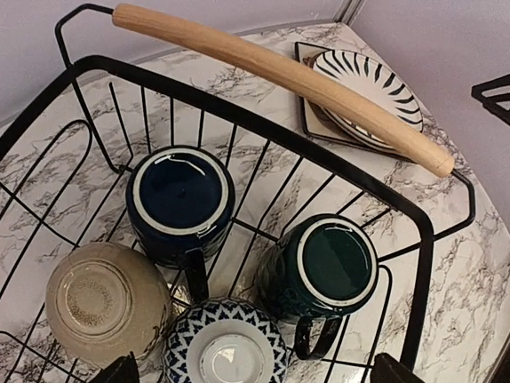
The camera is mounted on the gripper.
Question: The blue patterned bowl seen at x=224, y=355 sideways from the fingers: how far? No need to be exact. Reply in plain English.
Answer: The arm's lateral step to align the jaws with the blue patterned bowl seen at x=224, y=355 is 2 centimeters left.

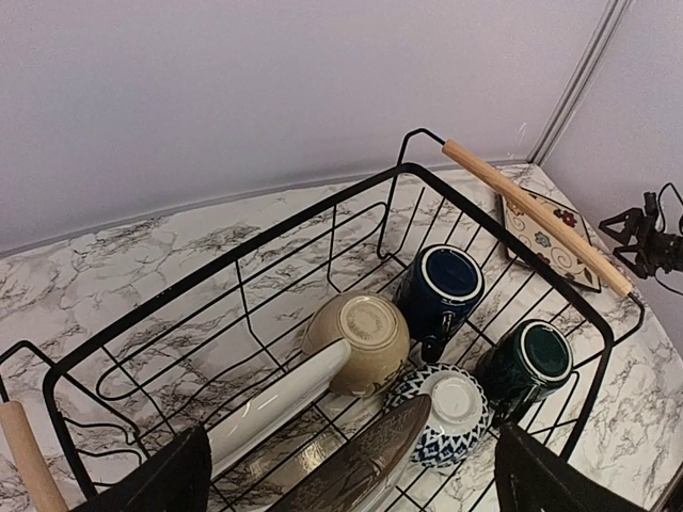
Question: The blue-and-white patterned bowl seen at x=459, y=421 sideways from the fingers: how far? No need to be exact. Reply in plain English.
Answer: The arm's lateral step to align the jaws with the blue-and-white patterned bowl seen at x=459, y=421 is 10 centimeters right.

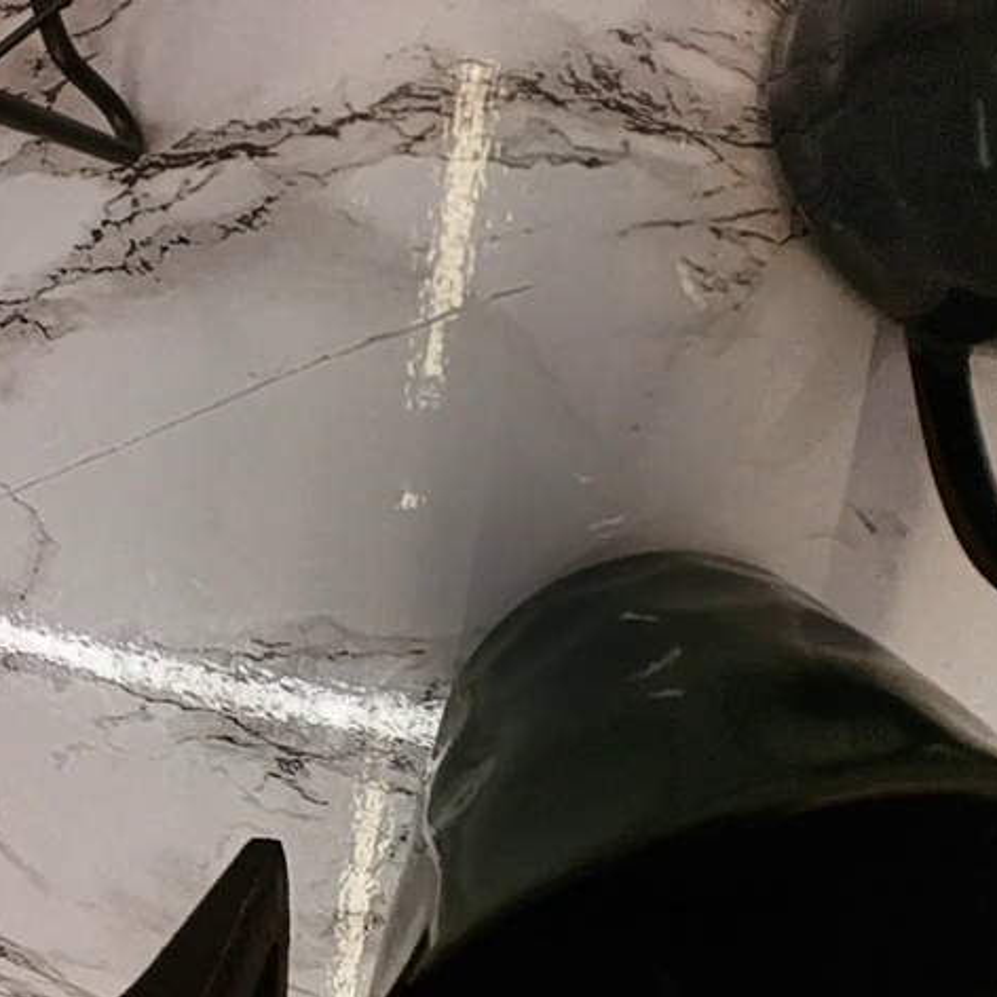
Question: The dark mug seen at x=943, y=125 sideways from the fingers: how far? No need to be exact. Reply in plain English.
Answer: The arm's lateral step to align the jaws with the dark mug seen at x=943, y=125 is 6 centimeters right.

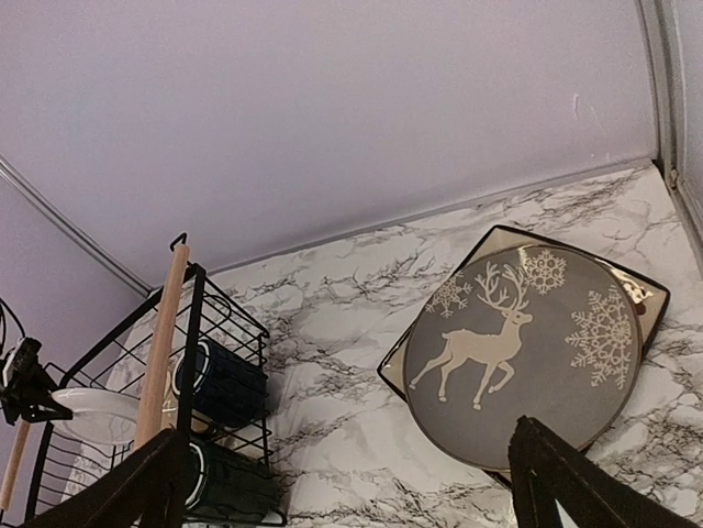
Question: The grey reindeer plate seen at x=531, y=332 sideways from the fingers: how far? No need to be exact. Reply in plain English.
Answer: The arm's lateral step to align the jaws with the grey reindeer plate seen at x=531, y=332 is 17 centimeters right.

